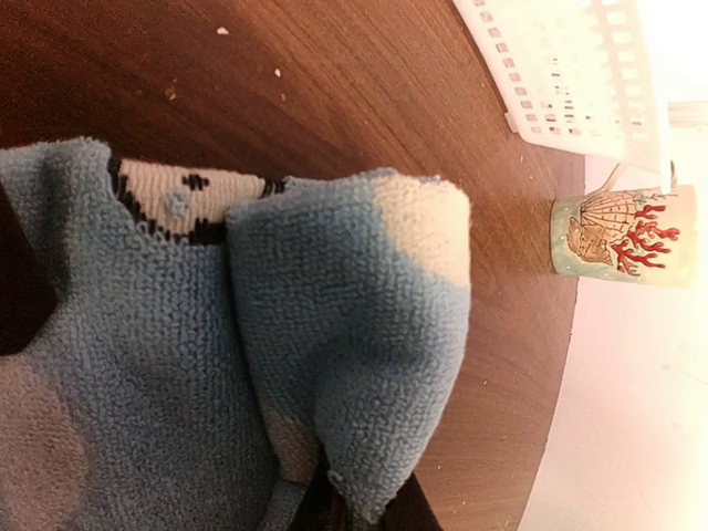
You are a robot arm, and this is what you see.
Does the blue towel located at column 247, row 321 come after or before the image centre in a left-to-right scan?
before
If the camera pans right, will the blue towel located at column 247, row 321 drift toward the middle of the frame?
no
